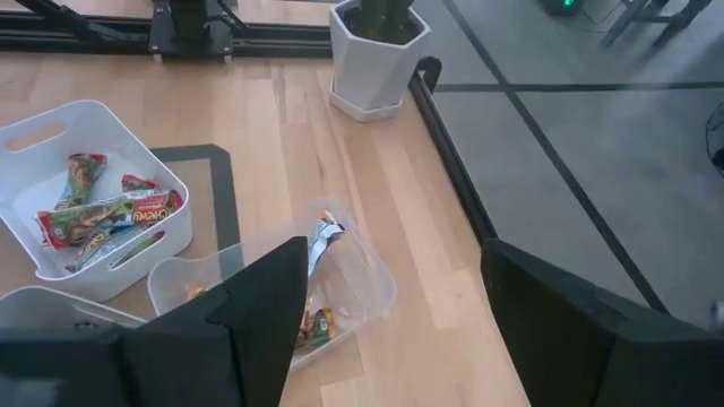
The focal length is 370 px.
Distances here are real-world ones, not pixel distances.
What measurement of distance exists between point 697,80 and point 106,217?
3787mm

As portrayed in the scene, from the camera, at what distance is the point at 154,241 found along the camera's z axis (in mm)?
359

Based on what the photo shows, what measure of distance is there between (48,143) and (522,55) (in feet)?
8.89

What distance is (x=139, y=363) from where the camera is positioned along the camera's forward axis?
0.04m

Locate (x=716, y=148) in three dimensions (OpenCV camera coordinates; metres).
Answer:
(2.221, -0.327, 2.266)

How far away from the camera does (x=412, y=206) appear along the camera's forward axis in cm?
51.5

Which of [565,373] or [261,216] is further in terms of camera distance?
[261,216]

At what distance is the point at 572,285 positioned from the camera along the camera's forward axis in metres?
0.08

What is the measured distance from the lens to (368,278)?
441 mm

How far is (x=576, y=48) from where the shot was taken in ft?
8.87

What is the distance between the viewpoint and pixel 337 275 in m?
0.44

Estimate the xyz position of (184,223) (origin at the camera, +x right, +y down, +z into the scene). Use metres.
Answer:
(-0.185, 0.023, 0.383)

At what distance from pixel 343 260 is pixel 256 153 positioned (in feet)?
0.66

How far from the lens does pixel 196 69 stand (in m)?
0.59

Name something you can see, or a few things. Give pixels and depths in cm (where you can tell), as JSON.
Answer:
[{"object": "silver bar", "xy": [322, 240], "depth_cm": 38.7}, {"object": "white hexagonal pot", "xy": [379, 45], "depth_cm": 47.3}, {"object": "clear tub", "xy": [373, 287]}]

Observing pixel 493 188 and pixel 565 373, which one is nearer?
pixel 565 373

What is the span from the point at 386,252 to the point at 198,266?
222 mm

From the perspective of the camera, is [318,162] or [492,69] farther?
[492,69]
